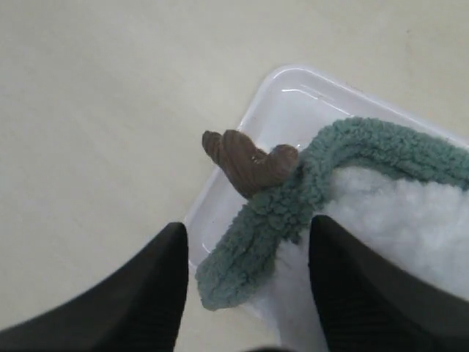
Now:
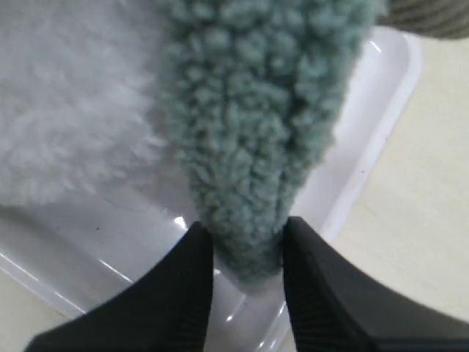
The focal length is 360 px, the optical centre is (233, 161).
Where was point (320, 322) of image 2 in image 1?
on the gripper
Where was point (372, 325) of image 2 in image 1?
on the gripper
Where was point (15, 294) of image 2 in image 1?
out of view
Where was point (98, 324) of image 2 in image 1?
on the gripper
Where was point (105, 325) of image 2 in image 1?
on the gripper
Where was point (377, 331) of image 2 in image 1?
on the gripper
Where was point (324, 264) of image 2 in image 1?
on the gripper
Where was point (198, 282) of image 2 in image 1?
on the gripper
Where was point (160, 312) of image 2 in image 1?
on the gripper
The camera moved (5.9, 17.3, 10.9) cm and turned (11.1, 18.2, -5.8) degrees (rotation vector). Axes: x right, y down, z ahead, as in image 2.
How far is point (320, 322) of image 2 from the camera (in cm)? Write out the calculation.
Same point in image 1: it moves with the camera, so can't triangulate
Estimated depth: about 7.3 cm
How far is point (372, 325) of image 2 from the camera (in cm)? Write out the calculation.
Same point in image 1: it moves with the camera, so can't triangulate
Estimated depth: about 5.7 cm
